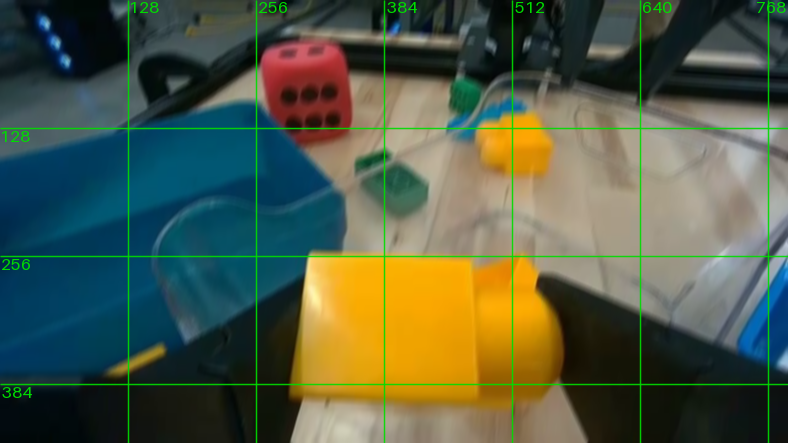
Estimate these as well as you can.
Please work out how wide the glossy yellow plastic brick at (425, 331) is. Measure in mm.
~29 mm
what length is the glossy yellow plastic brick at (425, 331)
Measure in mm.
~56 mm
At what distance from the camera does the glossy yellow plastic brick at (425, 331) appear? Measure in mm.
~80 mm
